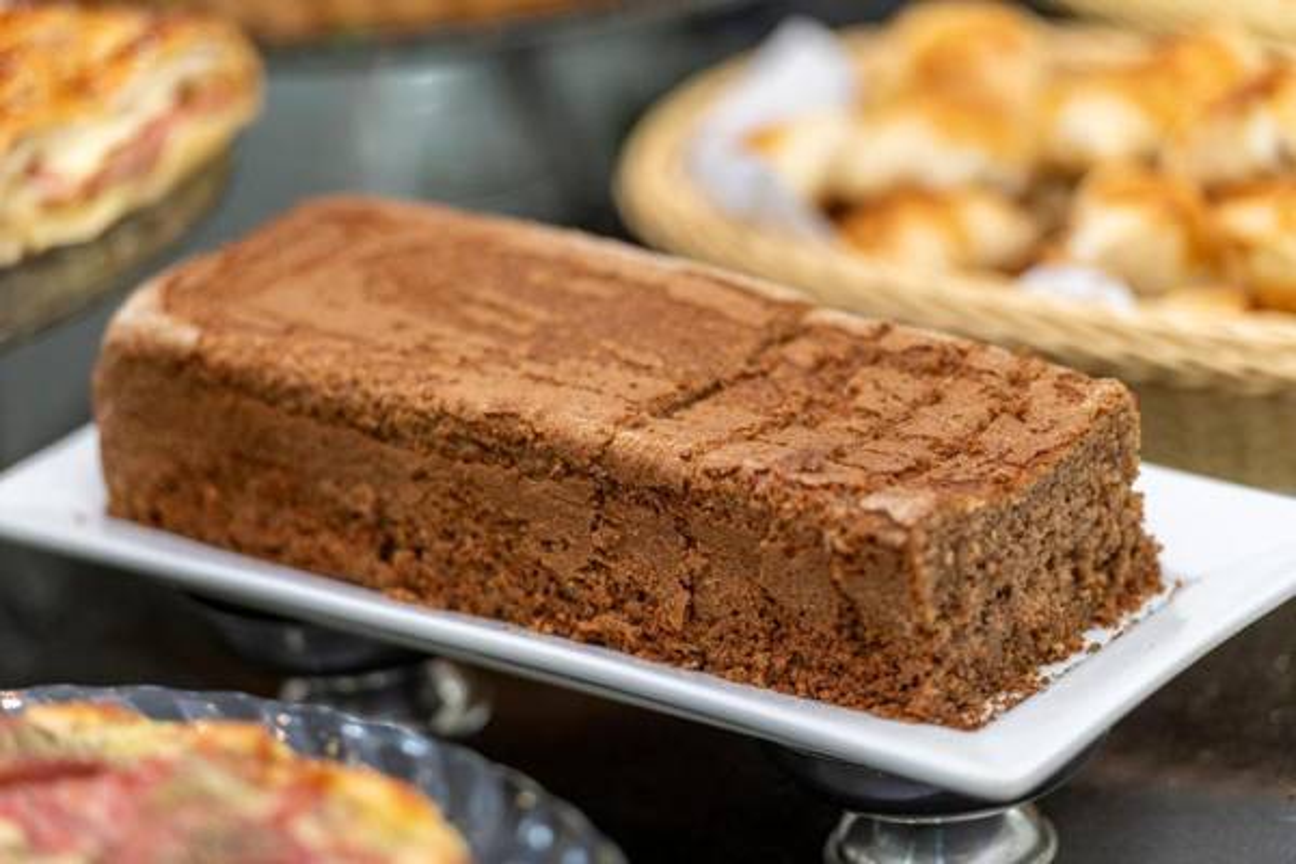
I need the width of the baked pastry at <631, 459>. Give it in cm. 9.0 centimeters.
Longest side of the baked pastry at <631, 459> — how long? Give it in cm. 24.8 centimeters.
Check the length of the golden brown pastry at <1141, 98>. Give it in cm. 7.1 centimeters.
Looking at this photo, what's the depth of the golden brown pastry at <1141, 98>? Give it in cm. 106.9 centimeters.
